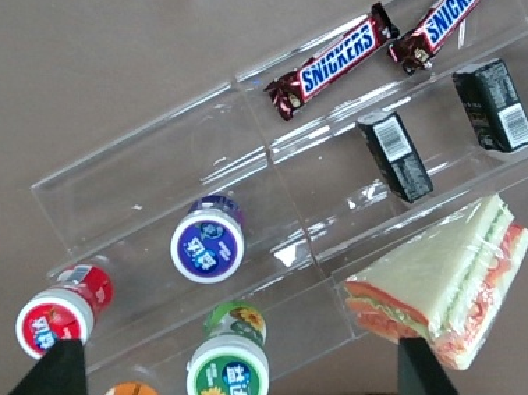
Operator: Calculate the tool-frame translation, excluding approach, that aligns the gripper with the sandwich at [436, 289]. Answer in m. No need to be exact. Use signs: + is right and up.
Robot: 0.11, -0.05
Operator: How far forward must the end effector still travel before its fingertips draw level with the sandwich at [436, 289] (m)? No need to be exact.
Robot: 0.19
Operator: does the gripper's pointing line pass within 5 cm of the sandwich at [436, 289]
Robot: no
